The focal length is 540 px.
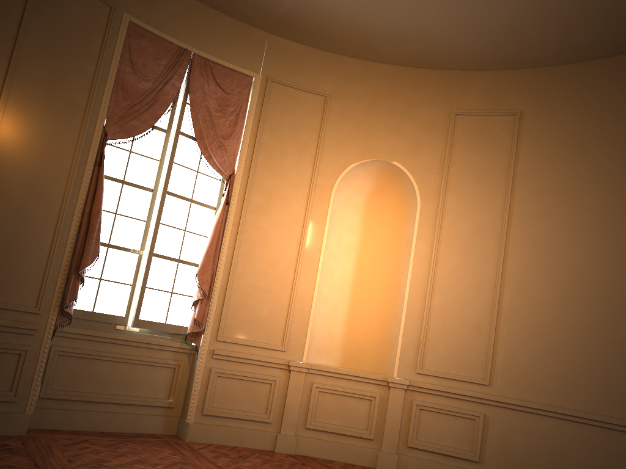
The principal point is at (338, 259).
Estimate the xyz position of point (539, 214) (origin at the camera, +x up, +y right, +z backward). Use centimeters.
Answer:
(44, 197, -530)

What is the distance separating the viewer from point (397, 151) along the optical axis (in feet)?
19.2

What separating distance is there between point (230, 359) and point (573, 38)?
447cm

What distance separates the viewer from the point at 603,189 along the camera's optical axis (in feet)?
16.4

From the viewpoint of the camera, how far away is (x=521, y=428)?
4958 millimetres

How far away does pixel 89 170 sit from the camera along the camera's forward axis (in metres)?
4.73

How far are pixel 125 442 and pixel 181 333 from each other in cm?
114

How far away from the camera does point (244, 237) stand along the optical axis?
551 cm

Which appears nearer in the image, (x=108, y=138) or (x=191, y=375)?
(x=108, y=138)

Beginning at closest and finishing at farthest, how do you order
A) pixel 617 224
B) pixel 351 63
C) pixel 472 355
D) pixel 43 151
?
1. pixel 43 151
2. pixel 617 224
3. pixel 472 355
4. pixel 351 63

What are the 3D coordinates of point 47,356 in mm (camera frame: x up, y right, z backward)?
(-846, -2538, -4734)

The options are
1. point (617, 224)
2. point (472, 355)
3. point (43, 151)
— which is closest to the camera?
point (43, 151)

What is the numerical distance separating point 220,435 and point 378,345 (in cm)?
187

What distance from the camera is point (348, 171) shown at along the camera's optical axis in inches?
231

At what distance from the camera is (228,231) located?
5.45 m

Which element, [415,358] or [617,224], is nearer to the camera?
[617,224]

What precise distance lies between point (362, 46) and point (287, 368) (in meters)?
3.47

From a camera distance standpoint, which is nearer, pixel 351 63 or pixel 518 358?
pixel 518 358

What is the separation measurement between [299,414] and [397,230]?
2.25 m

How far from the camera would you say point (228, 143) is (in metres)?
5.51

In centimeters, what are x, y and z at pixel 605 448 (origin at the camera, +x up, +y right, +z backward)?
(-158, 223, -452)

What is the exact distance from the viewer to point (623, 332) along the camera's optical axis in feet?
15.2

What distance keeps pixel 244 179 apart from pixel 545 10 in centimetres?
320
